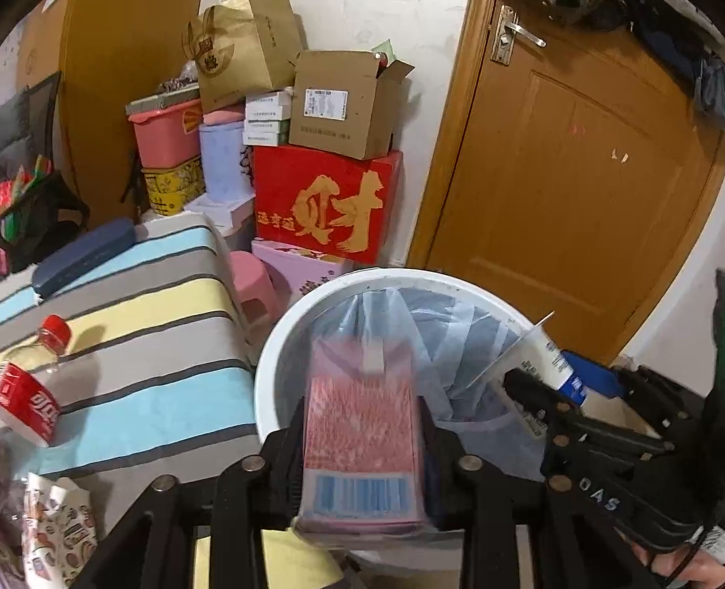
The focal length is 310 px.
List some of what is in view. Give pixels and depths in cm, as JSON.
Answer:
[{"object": "striped cloth", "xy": [159, 355], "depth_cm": 18.0}, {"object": "pink drink carton", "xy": [361, 425], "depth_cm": 7.9}]

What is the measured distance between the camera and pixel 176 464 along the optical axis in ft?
0.420

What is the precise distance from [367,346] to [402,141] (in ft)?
2.729

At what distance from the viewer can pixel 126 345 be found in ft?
0.593

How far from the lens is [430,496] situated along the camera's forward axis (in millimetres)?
65

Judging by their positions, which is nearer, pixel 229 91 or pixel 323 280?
pixel 229 91

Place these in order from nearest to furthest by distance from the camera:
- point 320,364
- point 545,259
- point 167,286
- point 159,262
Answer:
1. point 320,364
2. point 167,286
3. point 159,262
4. point 545,259

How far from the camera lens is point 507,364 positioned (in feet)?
0.530

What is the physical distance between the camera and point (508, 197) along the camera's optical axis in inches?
29.31

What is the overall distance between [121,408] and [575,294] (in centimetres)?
109.1

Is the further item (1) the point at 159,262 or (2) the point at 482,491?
(1) the point at 159,262

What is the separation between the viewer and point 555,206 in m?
0.704

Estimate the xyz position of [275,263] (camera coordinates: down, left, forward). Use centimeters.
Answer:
(-9.9, 27.0, 92.4)

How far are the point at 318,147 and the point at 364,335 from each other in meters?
0.599

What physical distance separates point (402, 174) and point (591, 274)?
659mm

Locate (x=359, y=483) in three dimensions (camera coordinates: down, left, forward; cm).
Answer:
(4.7, 0.1, 6.7)

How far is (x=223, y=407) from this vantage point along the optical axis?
16.2cm

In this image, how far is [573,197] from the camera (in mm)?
668
